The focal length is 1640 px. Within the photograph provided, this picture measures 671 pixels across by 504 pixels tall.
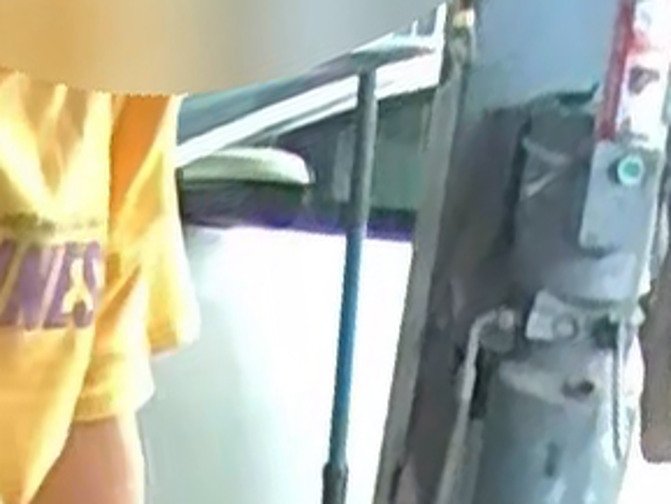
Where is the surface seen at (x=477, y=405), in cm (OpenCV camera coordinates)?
(17.1, 18.6, 198.8)

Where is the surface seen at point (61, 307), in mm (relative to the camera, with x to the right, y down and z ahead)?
(-128, 26, 761)

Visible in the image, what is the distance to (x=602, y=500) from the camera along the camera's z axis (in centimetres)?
189.0

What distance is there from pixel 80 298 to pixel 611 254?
123.2 cm

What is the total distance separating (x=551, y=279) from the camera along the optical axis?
6.319 feet

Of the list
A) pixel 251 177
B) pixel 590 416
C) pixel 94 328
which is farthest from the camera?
pixel 251 177

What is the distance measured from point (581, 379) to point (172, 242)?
1.075 meters

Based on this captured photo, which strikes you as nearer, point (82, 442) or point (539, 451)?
point (82, 442)

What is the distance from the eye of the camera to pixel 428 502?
2.033 m

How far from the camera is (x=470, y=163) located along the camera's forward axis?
204.5cm

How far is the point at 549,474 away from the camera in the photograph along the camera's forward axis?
1.889 meters

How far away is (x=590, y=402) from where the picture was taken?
188.3cm

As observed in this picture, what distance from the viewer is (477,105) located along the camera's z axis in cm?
212.2

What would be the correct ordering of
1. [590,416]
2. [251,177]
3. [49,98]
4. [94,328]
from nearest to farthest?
[49,98] < [94,328] < [590,416] < [251,177]

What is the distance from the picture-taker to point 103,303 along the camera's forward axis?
81.1 centimetres

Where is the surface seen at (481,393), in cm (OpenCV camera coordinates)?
(17.6, 17.1, 197.4)

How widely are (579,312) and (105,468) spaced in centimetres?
116.1

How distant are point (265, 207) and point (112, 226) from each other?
218.1 cm

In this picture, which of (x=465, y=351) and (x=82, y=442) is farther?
(x=465, y=351)

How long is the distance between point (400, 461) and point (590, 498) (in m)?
0.328

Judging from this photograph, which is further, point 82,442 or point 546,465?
point 546,465

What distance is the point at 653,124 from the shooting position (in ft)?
6.175

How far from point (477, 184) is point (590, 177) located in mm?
185
